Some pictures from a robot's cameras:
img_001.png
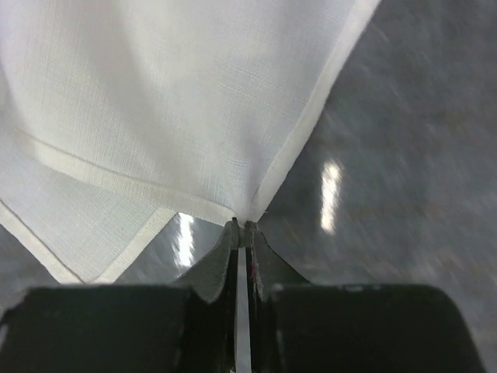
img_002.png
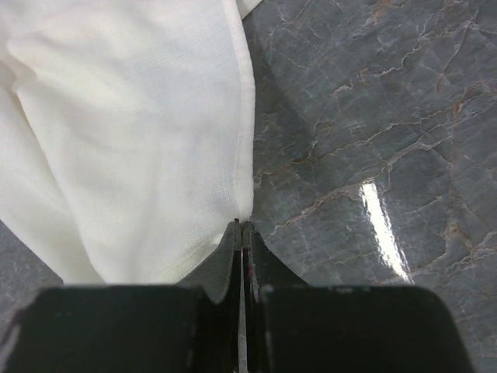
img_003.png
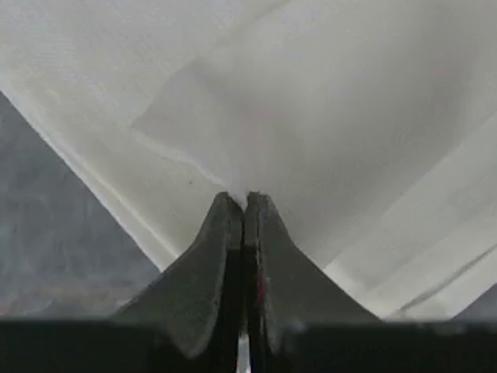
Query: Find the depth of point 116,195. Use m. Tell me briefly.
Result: It's 0.206 m away.
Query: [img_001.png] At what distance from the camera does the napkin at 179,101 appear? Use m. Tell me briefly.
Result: Depth: 0.153 m.
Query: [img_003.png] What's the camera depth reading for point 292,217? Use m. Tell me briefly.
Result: It's 0.187 m away.
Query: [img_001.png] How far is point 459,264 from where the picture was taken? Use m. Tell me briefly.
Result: It's roughly 0.147 m from the lens.
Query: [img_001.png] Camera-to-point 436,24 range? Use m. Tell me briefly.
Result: I'd say 0.131 m.
